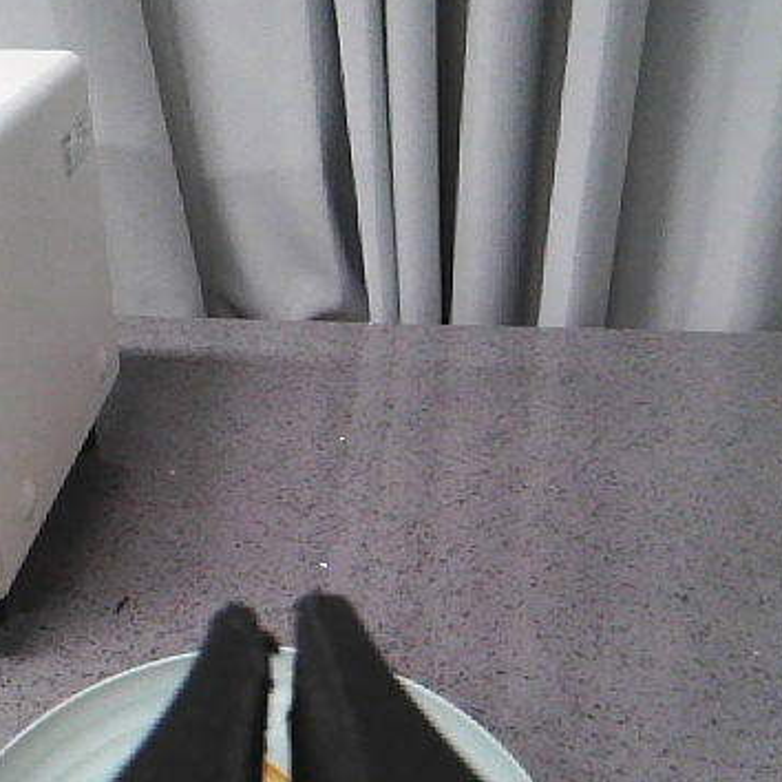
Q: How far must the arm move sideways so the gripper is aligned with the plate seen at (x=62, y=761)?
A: Left by 7.8 cm
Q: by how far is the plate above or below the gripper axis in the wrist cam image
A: Down by 18.7 cm
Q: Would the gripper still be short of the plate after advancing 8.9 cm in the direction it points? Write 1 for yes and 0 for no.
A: 1
